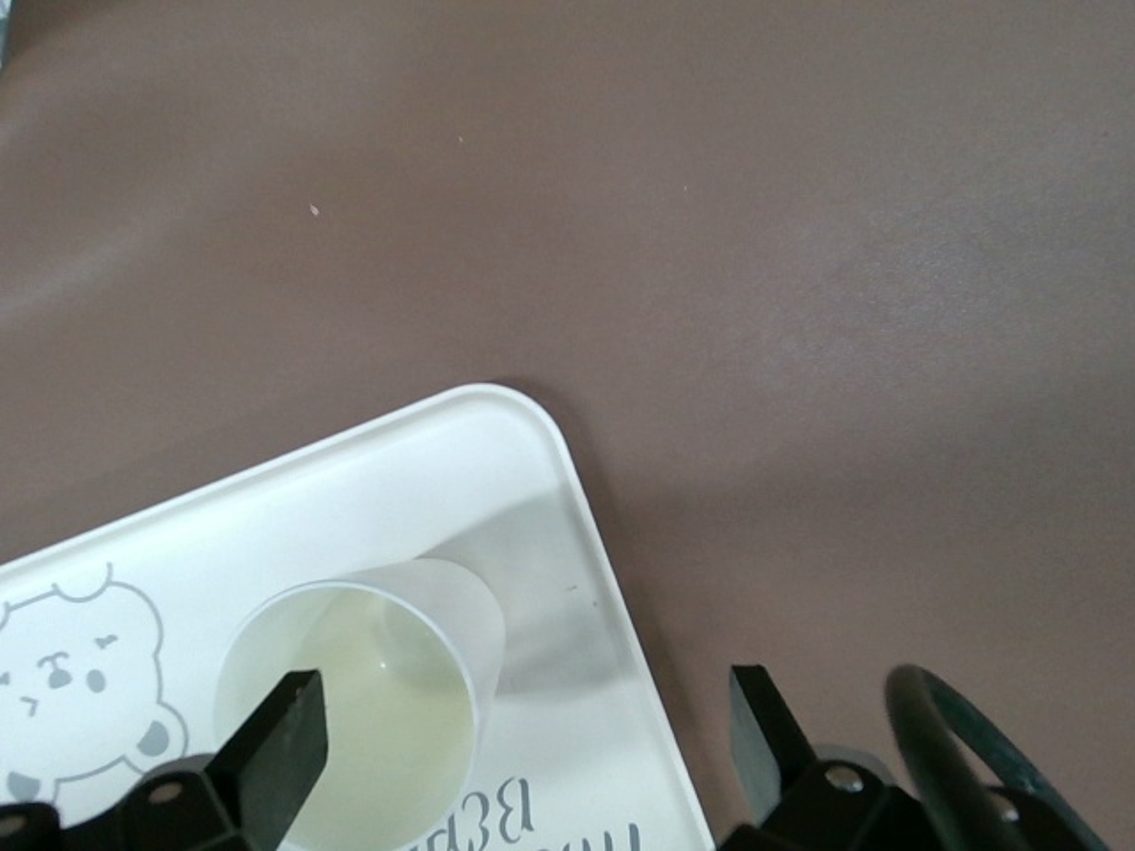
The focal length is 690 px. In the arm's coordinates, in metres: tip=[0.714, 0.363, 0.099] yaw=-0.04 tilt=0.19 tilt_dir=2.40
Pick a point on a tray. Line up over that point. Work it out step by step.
Tray: at (463, 477)
Spot straight below the gripper: (577, 587)
Gap right in the picture ≈ -0.044 m
Gap up in the picture ≈ 0.041 m
Picture right, in the arm's axes = (cos(yaw), sin(yaw)) = (cos(-0.04), sin(-0.04)) = (0.999, -0.040)
Picture up, in the arm's axes = (-sin(yaw), cos(yaw)) = (0.040, 0.999)
Move = gap right * picture right + gap up * picture up = -0.044 * (0.999, -0.040) + 0.041 * (0.040, 0.999) = (-0.042, 0.043) m
Goal = tip + move = (0.714, 0.363) + (-0.042, 0.043) = (0.672, 0.406) m
Distance to move = sqrt((-0.042)^2 + 0.043^2) = 0.060 m
Lined up before moving (within 0.02 m)? 0.060 >= 0.02, so no
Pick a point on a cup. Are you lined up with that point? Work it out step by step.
Cup: at (403, 639)
Spot straight below the gripper: (577, 587)
Gap right in the picture ≈ -0.066 m
Gap up in the picture ≈ -0.020 m
Picture right, in the arm's axes = (cos(yaw), sin(yaw)) = (cos(-0.04), sin(-0.04)) = (0.999, -0.040)
Picture up, in the arm's axes = (-sin(yaw), cos(yaw)) = (0.040, 0.999)
Move = gap right * picture right + gap up * picture up = -0.066 * (0.999, -0.040) + (-0.020) * (0.040, 0.999) = (-0.067, -0.017) m
Goal = tip + move = (0.714, 0.363) + (-0.067, -0.017) = (0.647, 0.346) m
Distance to move = sqrt((-0.067)^2 + (-0.017)^2) = 0.069 m
Lined up (within 0.02 m)? 0.069 >= 0.02, so no
